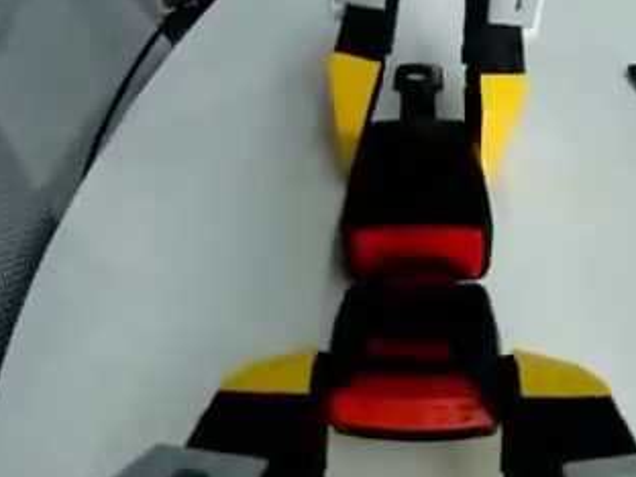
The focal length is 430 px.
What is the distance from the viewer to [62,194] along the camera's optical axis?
0.794 feet

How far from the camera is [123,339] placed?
0.159 meters

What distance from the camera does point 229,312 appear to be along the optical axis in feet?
0.523

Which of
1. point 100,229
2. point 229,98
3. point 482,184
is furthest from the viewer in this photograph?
point 229,98

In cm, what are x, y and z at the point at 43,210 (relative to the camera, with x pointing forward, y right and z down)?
(22.8, -17.2, -0.9)

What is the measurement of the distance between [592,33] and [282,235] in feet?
0.881

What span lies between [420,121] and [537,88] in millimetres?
99

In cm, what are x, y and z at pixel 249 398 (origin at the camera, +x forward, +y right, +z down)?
(9.1, -1.6, 3.6)

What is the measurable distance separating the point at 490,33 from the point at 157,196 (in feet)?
0.570

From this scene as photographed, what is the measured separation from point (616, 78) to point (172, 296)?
27.5cm

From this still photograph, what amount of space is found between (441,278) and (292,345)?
0.056 meters

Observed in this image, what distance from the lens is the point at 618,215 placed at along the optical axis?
0.149 meters

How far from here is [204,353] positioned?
0.150m

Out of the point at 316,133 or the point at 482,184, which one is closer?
the point at 482,184

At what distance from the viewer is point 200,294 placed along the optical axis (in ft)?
0.546

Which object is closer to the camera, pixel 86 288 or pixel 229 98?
pixel 86 288

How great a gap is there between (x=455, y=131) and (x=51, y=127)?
0.814 feet

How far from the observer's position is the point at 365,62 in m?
0.162

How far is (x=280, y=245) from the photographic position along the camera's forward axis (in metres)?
0.175

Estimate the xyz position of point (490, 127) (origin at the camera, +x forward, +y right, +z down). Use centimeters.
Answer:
(16.1, 7.0, -4.5)

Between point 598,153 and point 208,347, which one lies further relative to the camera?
point 598,153

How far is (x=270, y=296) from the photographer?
0.161m

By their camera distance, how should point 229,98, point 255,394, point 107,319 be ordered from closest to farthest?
point 255,394
point 107,319
point 229,98
